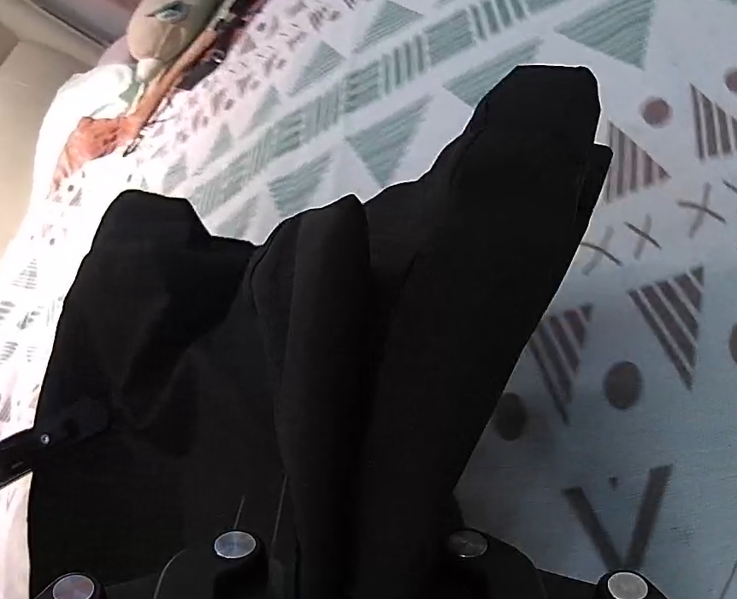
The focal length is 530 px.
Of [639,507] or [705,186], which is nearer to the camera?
[639,507]

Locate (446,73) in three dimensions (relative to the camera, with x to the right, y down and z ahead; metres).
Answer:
(0.052, -0.148, 0.320)

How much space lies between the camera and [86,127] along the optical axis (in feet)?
3.454

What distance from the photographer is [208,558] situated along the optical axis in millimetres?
80

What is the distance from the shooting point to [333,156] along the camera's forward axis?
0.362 meters

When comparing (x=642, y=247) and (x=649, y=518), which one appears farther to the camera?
(x=642, y=247)

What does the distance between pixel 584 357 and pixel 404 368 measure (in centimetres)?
9.3

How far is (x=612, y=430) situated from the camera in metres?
0.155

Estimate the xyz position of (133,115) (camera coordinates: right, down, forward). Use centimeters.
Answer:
(-50.4, -40.3, 101.2)

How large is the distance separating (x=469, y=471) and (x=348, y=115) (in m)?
0.283

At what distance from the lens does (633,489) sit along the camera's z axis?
142mm

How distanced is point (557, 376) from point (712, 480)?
0.225ft

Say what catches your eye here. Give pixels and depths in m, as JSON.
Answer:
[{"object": "cloth", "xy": [421, 319], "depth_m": 0.114}]

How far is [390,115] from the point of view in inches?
13.35

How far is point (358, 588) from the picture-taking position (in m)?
0.088

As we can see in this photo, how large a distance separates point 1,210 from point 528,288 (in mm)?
1400

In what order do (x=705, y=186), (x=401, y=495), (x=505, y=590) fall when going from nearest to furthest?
(x=505, y=590), (x=401, y=495), (x=705, y=186)

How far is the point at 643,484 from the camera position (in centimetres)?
14.0
